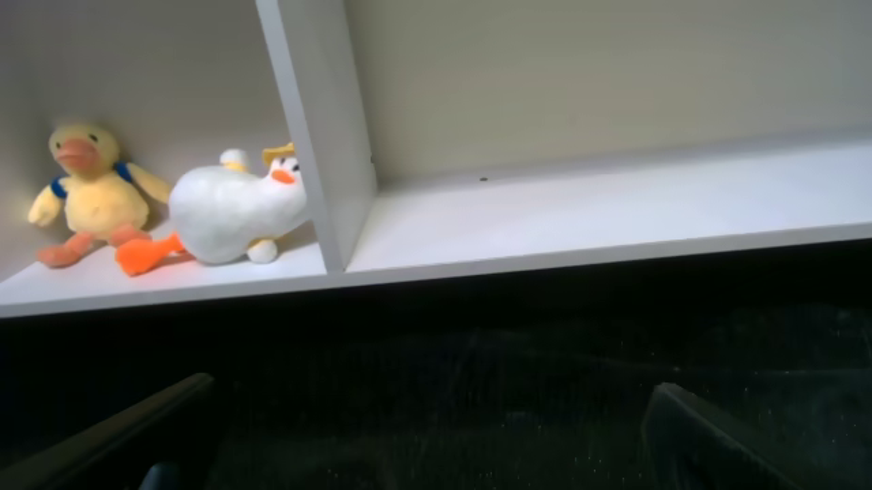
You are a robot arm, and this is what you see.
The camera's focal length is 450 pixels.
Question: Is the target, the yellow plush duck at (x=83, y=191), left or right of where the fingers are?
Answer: Looks like left.

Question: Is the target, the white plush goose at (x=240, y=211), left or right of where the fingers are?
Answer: Looks like left.

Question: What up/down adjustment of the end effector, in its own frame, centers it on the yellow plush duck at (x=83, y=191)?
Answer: The up/down move of the end effector in its own frame that lines it up with the yellow plush duck at (x=83, y=191) is 6.7 cm down.

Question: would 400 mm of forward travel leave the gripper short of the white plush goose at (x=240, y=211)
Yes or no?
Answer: No

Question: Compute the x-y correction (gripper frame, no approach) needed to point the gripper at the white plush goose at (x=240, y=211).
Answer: Move 14.6 cm to the left and 5.6 cm down.

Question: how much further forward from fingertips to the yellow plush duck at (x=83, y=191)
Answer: 29.2 cm or so.

